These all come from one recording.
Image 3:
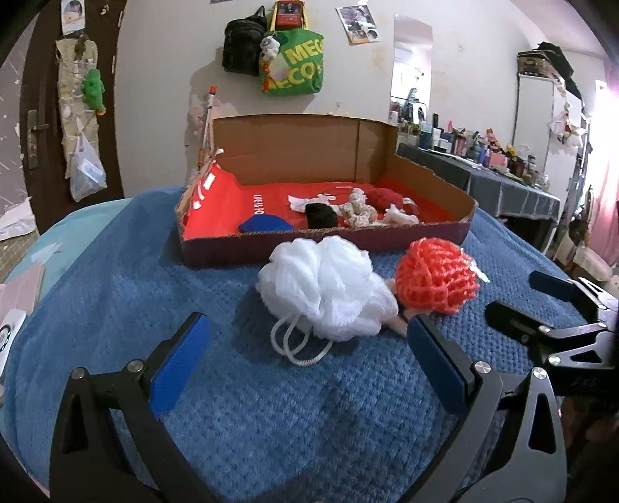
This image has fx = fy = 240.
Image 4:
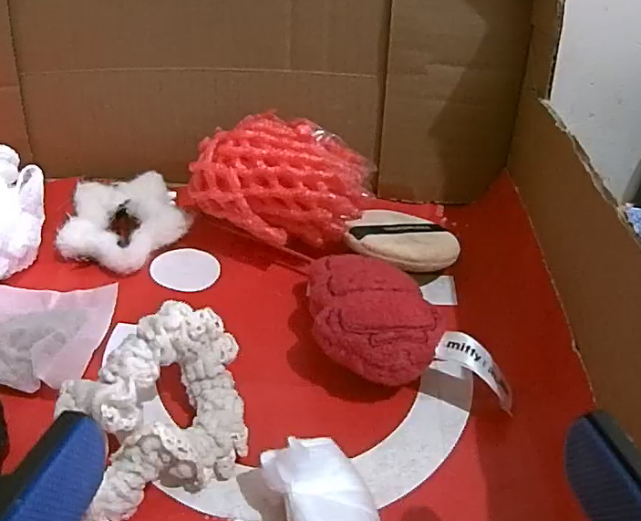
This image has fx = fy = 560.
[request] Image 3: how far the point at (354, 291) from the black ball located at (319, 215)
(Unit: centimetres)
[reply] 15.6 cm
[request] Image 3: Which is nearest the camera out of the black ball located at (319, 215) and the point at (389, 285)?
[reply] the point at (389, 285)
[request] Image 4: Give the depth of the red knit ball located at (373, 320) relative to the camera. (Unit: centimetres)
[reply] 17.9 cm
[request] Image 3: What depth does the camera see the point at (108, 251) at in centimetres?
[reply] 23.3 cm
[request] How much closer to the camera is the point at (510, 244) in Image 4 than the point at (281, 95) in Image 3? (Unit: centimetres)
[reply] 84.2 cm
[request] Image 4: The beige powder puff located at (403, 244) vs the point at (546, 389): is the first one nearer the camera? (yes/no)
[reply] no
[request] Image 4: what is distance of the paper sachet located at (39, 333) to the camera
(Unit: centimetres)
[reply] 18.6 cm
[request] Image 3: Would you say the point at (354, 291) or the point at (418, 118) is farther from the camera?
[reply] the point at (418, 118)
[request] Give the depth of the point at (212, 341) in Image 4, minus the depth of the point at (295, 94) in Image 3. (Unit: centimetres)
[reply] -89.3 cm
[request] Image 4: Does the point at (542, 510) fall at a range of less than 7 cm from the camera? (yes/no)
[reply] no
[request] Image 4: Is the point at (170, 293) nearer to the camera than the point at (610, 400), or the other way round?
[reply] the point at (610, 400)
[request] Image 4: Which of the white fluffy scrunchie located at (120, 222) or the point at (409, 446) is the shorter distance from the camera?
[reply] the point at (409, 446)
